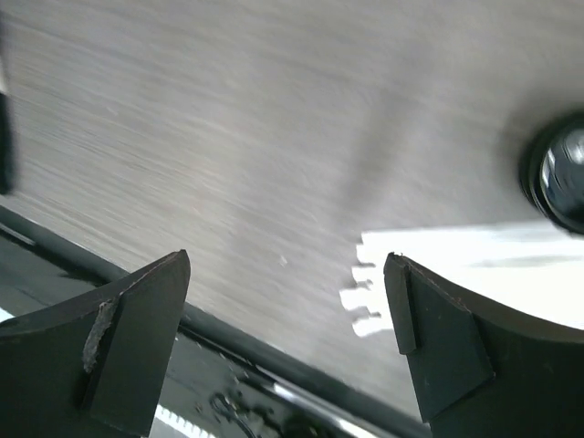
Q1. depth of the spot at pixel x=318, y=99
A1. 0.333 m.

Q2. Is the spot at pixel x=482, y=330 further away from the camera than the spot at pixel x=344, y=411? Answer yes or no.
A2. No.

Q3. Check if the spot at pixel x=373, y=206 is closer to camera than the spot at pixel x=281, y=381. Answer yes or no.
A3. Yes.

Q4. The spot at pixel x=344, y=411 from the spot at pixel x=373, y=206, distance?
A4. 0.226 m.

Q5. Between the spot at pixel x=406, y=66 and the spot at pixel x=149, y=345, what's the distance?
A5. 0.298 m.

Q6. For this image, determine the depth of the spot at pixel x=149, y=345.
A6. 0.110 m.

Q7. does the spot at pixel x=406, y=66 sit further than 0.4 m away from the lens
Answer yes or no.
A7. No.

